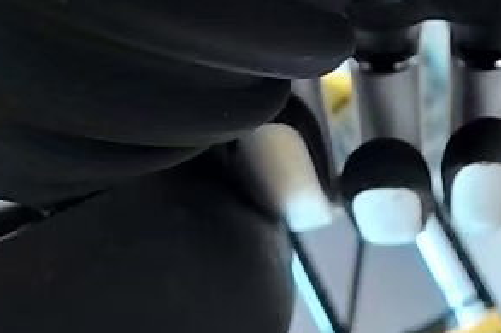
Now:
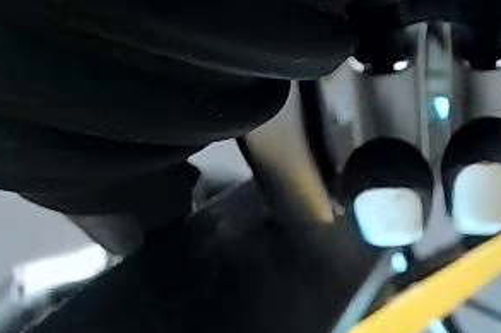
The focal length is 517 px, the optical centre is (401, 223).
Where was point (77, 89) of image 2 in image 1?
on the gripper
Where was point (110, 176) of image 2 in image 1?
on the gripper
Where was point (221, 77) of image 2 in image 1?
on the gripper
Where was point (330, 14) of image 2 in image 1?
on the gripper
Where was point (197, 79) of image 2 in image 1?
on the gripper
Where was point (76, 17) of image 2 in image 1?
on the gripper
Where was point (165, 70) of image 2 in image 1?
on the gripper
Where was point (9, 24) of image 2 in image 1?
on the gripper
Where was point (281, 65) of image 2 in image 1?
on the gripper
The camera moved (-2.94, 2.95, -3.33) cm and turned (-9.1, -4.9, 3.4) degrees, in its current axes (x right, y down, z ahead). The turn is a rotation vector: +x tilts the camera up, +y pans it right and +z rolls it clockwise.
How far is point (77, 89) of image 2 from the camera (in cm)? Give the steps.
Same point in image 1: it moves with the camera, so can't triangulate
Depth ≈ 5.2 cm
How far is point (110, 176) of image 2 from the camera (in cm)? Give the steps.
Same point in image 1: it moves with the camera, so can't triangulate
Depth ≈ 7.9 cm
